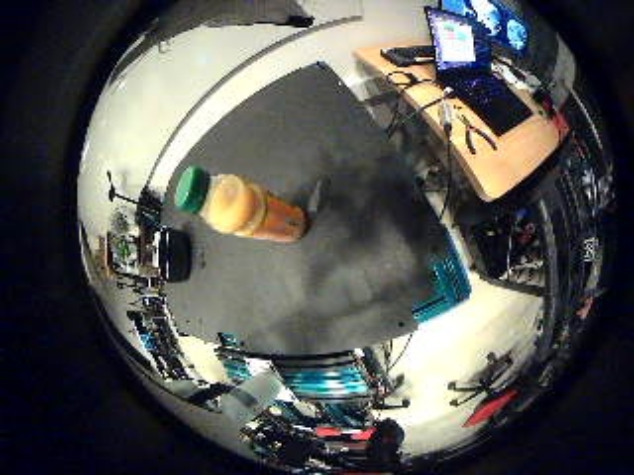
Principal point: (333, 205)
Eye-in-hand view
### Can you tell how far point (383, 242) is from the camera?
232 mm

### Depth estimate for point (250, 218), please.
140 mm

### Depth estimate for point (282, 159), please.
335 mm

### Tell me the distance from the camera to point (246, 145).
397 mm

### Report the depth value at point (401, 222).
234 mm

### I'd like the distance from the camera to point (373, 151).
285 mm

